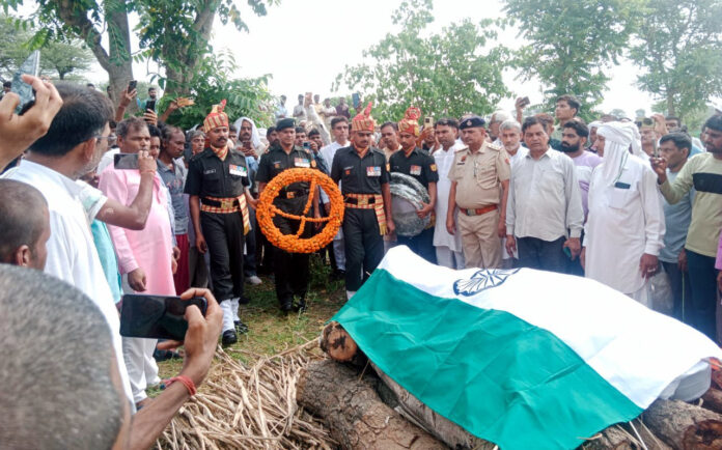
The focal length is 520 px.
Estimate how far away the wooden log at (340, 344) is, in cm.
321.3
